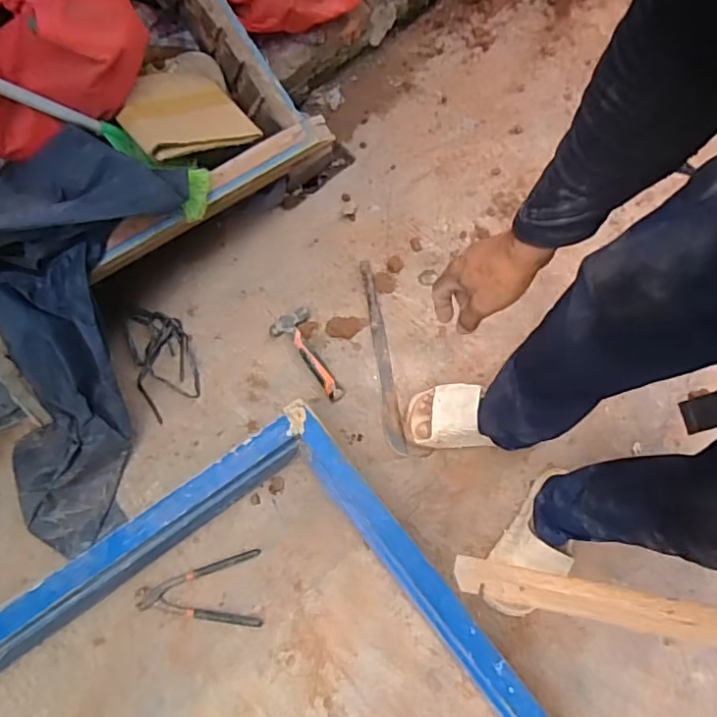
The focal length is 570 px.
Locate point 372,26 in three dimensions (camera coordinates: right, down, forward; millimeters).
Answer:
(36, -841, 1451)

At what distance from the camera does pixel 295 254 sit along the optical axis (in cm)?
128.3

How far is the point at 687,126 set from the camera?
390mm

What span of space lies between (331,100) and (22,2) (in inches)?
29.22

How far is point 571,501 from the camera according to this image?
98.3 cm

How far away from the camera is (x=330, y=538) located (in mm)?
1079

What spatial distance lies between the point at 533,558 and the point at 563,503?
120 millimetres

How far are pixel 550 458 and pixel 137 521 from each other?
771mm

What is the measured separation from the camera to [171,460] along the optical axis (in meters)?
1.096

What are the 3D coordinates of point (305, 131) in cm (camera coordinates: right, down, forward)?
(-10.7, -46.3, 116.8)

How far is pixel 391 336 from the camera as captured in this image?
47.93 inches

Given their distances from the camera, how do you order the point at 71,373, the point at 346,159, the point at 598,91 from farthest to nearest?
the point at 346,159, the point at 71,373, the point at 598,91

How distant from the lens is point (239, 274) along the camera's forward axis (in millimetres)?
1253

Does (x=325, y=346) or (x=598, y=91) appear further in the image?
(x=325, y=346)

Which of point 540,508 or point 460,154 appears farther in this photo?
point 460,154

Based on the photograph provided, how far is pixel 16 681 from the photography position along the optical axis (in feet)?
3.187

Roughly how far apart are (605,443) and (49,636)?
108.2 centimetres

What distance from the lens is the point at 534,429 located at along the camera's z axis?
87.8cm

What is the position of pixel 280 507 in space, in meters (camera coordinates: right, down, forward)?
(-0.148, 0.282, 1.089)

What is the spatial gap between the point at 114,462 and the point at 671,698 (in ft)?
3.562

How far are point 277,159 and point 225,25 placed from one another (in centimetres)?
27.5

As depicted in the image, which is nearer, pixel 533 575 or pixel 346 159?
pixel 533 575

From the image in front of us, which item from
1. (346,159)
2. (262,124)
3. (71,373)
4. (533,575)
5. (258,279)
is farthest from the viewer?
(346,159)
